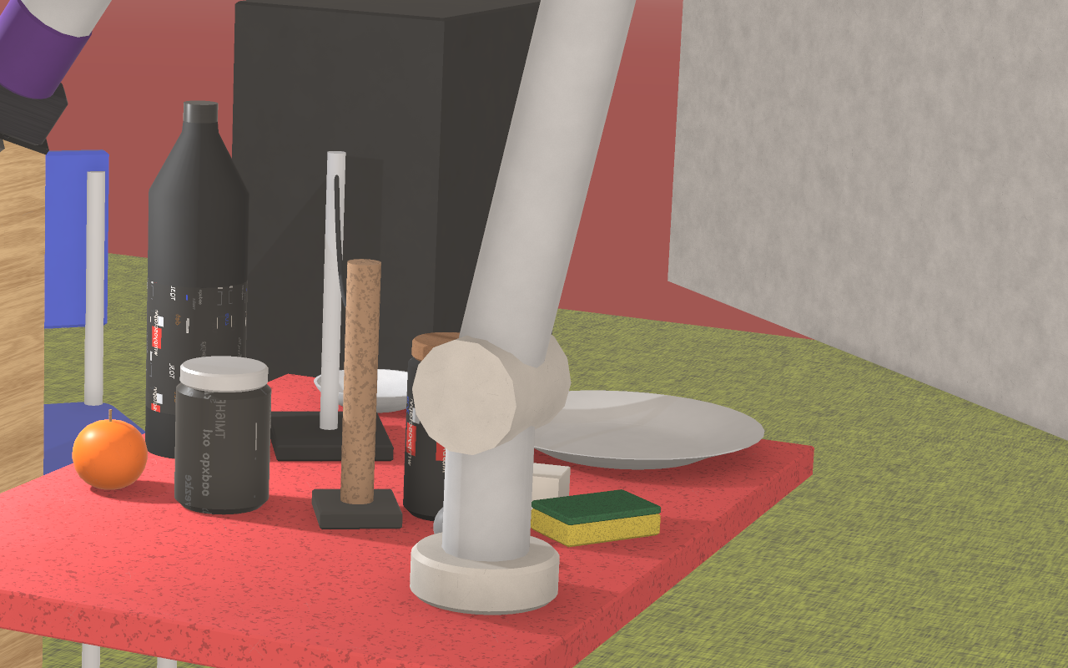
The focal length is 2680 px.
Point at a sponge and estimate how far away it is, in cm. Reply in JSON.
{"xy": [595, 518], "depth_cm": 215.6}
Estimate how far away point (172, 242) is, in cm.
232.5
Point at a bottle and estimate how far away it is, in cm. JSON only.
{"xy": [193, 265], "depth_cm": 232.6}
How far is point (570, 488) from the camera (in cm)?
232.7
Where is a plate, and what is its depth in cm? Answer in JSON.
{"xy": [643, 430], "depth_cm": 252.5}
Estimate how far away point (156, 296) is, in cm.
234.5
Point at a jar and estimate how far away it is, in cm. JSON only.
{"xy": [222, 435], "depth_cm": 217.8}
